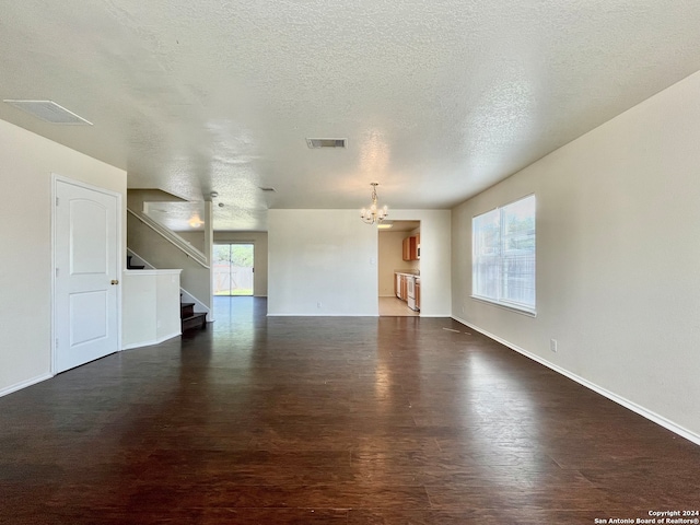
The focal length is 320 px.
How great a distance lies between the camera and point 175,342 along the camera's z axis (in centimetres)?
496

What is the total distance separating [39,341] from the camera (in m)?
3.30

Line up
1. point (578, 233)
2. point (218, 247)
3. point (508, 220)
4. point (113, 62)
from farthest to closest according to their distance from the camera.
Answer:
point (218, 247) → point (508, 220) → point (578, 233) → point (113, 62)

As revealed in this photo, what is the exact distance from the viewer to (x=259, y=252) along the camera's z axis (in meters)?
12.3

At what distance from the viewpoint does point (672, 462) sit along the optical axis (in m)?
1.93

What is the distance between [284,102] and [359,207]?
15.4 ft

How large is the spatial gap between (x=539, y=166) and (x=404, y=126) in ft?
6.83

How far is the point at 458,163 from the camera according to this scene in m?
4.05

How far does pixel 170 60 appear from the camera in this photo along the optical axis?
6.59 ft

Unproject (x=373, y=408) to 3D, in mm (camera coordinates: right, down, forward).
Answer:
(198, 1228, 2691)

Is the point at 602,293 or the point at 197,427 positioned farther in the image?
the point at 602,293

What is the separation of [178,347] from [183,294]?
2.45 m

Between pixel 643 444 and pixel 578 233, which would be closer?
pixel 643 444

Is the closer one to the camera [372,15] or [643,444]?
[372,15]

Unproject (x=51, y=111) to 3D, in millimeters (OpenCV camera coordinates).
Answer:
(-2511, -1276, 2695)

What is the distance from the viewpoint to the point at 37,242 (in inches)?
129

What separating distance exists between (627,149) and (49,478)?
4.63 meters

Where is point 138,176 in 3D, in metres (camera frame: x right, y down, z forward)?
(-3.15, -1.28, 4.76)

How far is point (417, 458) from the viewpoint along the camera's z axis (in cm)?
199

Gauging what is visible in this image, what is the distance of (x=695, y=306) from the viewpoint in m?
2.15

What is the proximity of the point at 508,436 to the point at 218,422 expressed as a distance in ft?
6.98

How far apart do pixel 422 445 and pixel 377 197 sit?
15.4 ft

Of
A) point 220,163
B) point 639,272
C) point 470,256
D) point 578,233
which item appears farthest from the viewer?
point 470,256
